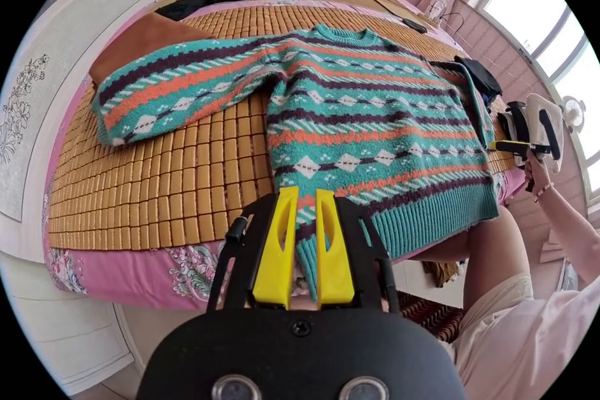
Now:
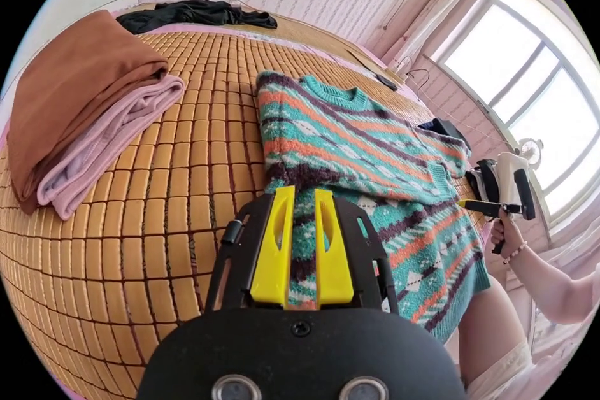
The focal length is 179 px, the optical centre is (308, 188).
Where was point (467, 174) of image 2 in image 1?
[500, 116]
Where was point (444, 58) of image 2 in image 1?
[483, 3]
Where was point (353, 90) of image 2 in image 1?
[364, 30]
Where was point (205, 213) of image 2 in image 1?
[246, 108]
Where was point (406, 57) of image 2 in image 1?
[442, 2]
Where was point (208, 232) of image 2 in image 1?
[247, 116]
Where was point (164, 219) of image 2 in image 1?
[223, 113]
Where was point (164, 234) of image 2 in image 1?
[223, 119]
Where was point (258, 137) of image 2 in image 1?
hidden
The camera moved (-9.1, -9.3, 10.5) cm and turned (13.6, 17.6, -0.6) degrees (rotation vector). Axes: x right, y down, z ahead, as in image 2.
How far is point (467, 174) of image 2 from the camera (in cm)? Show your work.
Same point in image 1: (500, 116)
Lens distortion: too large to triangulate
Estimated depth ≈ 61.0 cm
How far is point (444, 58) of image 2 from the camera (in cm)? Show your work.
Same point in image 1: (483, 3)
Lens distortion: too large to triangulate
Estimated depth ≈ 120.2 cm
